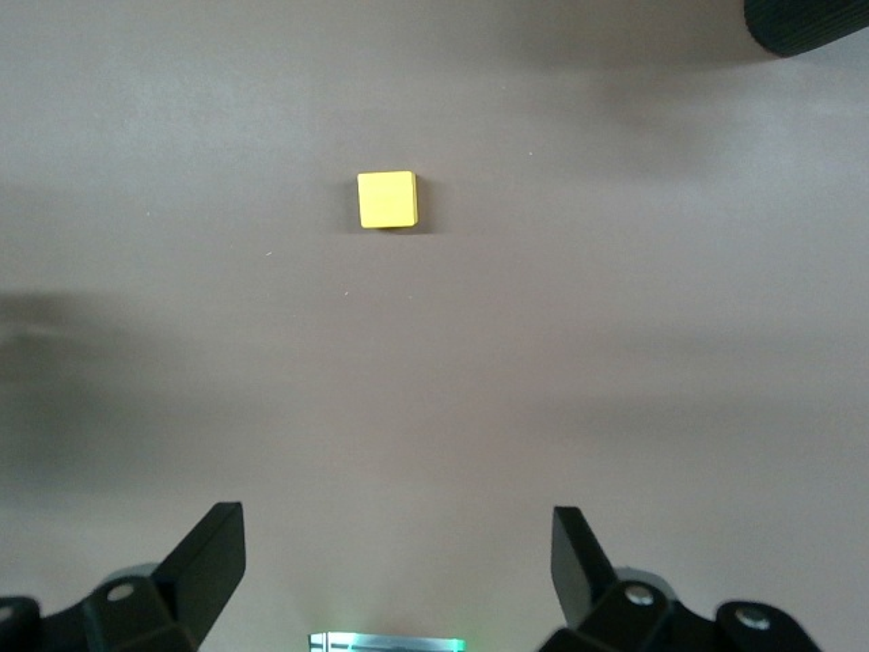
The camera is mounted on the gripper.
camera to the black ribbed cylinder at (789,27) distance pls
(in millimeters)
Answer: Around 430 millimeters.
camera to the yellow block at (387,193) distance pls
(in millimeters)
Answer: Around 479 millimeters.
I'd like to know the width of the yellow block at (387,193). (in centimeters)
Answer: Close to 5.1 centimeters.
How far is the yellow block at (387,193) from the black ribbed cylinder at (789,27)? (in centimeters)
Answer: The distance is about 36.2 centimeters.
